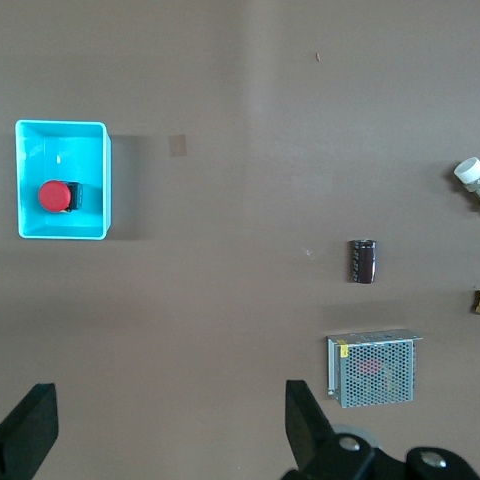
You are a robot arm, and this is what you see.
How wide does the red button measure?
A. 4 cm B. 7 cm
A
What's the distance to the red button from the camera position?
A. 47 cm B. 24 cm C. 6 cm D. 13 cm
A
